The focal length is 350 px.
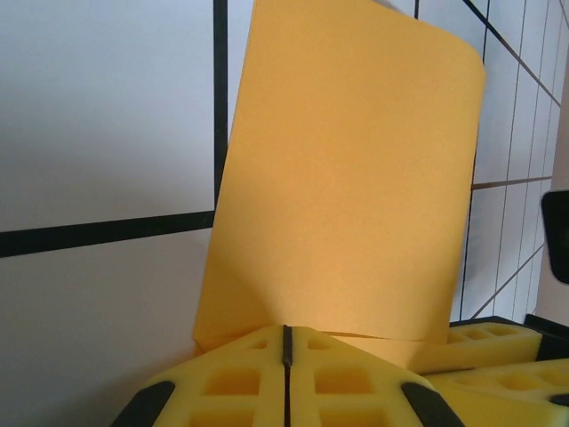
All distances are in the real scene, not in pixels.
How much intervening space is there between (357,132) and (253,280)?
0.057 meters

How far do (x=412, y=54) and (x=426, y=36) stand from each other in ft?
0.037

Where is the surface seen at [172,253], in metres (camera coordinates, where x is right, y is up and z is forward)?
(-0.024, -0.008, 0.075)

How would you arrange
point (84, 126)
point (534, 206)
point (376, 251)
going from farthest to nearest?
point (534, 206)
point (376, 251)
point (84, 126)

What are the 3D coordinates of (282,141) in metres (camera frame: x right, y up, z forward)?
(0.000, 0.019, 0.093)

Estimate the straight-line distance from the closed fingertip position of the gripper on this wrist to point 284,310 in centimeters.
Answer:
0.9

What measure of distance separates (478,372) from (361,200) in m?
0.067

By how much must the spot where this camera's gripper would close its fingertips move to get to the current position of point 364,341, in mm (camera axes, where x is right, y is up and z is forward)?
(27, -9, 28)

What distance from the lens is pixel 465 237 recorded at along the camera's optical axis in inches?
8.96

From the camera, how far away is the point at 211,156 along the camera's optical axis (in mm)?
80

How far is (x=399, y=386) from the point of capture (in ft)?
0.205

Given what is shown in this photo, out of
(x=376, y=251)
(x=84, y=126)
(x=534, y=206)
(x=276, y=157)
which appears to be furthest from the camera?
(x=534, y=206)

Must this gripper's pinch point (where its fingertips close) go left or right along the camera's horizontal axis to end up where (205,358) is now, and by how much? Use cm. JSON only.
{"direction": "left", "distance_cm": 1.8}

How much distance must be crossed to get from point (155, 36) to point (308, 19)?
46 millimetres

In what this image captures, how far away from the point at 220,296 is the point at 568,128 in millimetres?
638

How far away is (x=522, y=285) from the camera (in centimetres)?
41.8

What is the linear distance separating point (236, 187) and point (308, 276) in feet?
0.120

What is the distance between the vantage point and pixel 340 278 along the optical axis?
0.113 meters

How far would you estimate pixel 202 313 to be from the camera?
82mm

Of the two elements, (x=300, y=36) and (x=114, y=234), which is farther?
(x=300, y=36)

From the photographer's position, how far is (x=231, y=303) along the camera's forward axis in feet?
0.288

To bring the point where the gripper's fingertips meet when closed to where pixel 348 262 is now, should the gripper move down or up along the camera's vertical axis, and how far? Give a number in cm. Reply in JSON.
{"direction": "up", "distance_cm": 1.9}

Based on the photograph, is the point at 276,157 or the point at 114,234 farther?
the point at 276,157

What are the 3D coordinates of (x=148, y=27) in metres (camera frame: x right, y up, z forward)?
(-0.026, 0.036, 0.066)

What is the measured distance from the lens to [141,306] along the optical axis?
0.234 ft

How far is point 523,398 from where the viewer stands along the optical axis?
9.5cm

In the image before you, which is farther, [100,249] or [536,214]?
[536,214]
